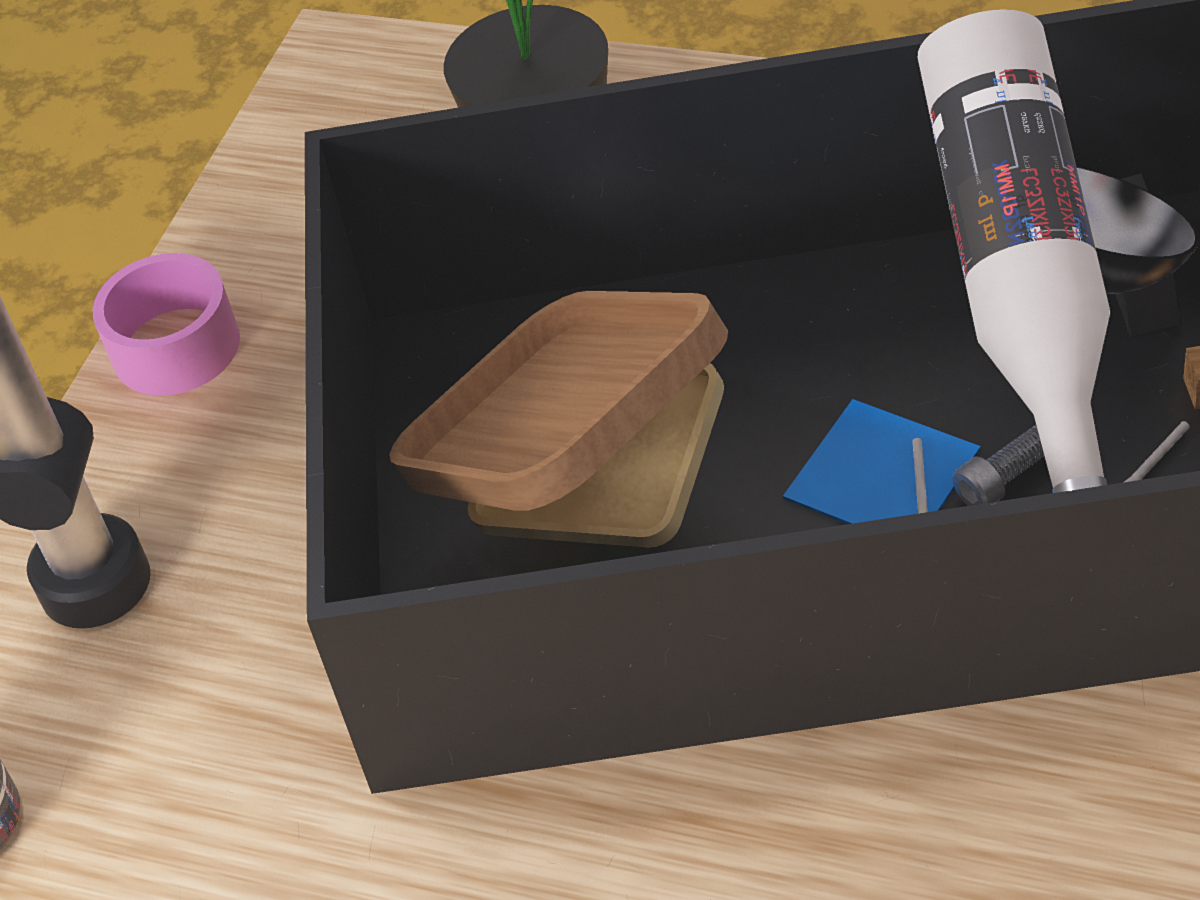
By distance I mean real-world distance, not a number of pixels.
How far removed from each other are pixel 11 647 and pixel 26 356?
0.227m

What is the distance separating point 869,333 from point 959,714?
0.309 m

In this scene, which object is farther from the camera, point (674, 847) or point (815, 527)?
point (815, 527)

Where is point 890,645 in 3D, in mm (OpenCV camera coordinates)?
(162, 109, 1266)

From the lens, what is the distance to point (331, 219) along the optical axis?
1.461 meters

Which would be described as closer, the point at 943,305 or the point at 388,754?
the point at 388,754

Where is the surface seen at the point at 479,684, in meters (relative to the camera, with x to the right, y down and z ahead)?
(-0.067, 0.130, 1.259)

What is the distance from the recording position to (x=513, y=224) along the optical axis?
1.532 metres

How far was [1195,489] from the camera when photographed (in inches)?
46.77

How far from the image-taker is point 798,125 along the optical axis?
58.64 inches

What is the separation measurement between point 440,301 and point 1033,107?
463 millimetres

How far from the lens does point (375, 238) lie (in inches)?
60.24

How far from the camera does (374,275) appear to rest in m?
1.555

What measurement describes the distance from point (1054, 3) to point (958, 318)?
1304 mm

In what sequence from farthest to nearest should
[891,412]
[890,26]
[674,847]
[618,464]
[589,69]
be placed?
[890,26]
[589,69]
[891,412]
[618,464]
[674,847]

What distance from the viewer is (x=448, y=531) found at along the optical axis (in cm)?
145.0

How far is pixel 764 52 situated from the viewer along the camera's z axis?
271.3 centimetres
